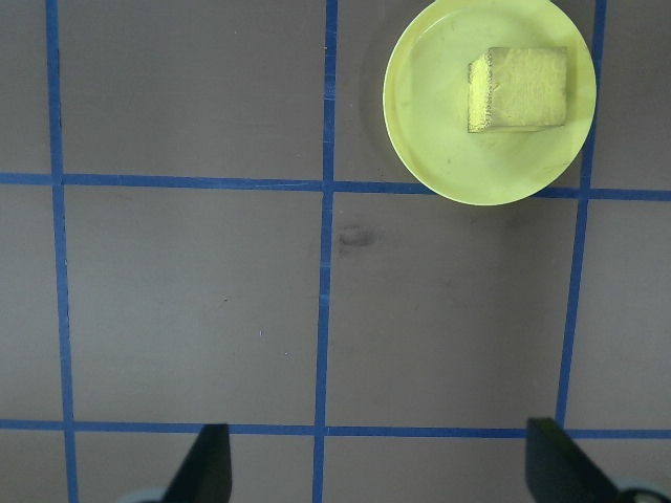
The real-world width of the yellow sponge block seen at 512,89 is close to 3.0 inches.
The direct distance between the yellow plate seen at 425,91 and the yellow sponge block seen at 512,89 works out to 3.1 inches.
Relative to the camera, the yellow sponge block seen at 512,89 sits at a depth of 15.0 inches.
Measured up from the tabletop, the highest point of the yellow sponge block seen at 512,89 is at 2.2 inches.
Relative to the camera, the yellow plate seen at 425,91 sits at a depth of 17.0 inches.
